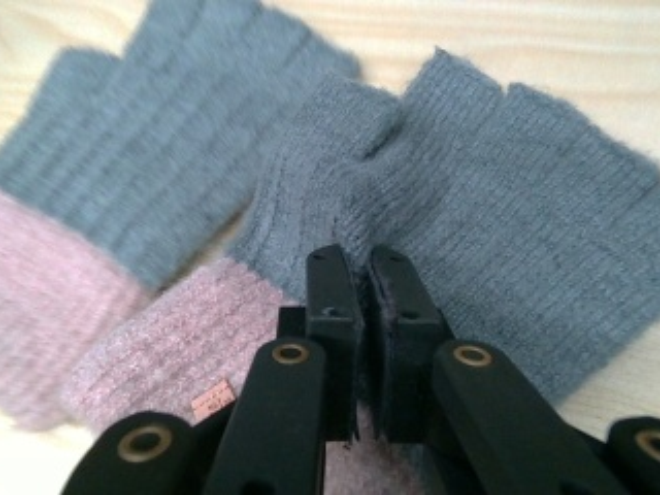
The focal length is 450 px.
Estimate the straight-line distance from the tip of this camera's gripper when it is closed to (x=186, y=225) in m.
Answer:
0.053

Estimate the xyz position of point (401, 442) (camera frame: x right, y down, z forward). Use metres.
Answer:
(0.011, 0.031, 0.072)

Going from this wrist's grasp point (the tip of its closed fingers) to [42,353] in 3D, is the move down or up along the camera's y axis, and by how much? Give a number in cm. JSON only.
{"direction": "down", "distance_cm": 2.3}

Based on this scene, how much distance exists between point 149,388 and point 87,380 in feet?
0.060

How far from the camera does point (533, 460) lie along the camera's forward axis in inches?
1.78

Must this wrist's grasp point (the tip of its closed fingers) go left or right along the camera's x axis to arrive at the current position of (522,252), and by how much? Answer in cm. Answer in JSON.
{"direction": "right", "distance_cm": 3.7}

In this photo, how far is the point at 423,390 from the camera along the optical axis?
7.1 cm

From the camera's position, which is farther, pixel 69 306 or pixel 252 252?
pixel 69 306

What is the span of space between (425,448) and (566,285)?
4.7 cm

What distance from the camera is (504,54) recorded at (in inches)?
5.92

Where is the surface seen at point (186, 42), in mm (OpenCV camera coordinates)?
(-53, -75, 162)

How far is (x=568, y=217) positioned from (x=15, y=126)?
181mm

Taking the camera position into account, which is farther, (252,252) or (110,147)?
(110,147)

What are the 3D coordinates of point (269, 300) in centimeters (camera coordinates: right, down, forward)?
(-1.3, 1.1, 9.7)

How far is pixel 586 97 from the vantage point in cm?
14.1

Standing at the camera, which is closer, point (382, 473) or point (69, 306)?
point (382, 473)

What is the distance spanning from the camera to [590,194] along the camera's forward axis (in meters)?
0.100

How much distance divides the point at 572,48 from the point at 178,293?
14.3cm

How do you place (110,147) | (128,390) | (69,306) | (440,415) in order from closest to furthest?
(440,415)
(128,390)
(69,306)
(110,147)

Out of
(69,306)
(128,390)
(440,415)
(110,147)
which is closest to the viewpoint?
(440,415)

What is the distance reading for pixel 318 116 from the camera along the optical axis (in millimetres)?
120

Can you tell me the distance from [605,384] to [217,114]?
136mm

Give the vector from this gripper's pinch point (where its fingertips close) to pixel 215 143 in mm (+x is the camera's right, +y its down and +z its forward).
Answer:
(-40, -40, 31)

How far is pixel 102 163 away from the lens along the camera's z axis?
0.146m

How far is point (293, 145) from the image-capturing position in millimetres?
115

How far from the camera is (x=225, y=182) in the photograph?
137 mm

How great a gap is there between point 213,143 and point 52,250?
59 mm
